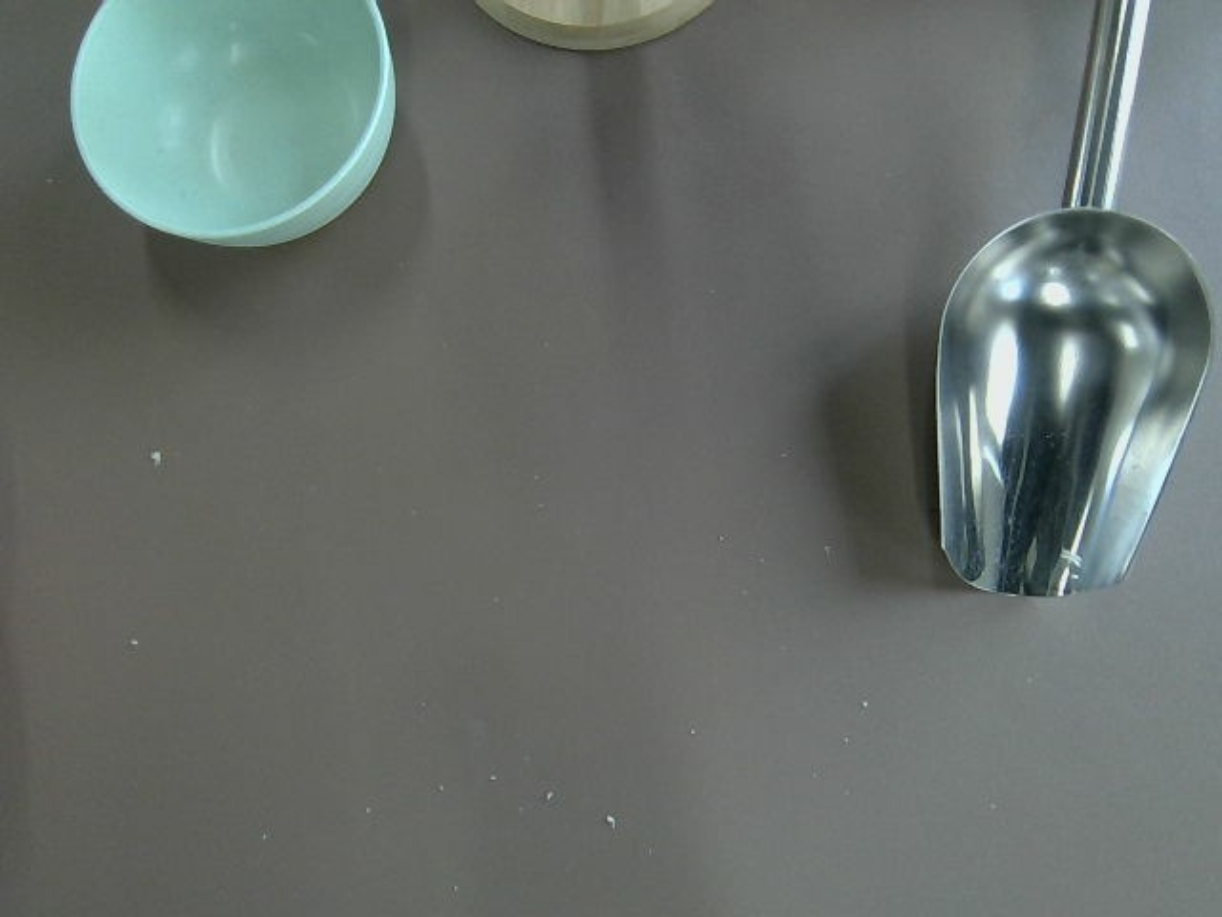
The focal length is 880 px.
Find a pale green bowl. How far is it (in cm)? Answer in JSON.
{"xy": [231, 119], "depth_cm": 40.0}
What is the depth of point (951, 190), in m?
0.38
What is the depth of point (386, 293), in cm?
39.8
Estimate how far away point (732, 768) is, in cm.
35.8
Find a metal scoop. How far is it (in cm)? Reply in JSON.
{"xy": [1075, 323], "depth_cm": 34.4}
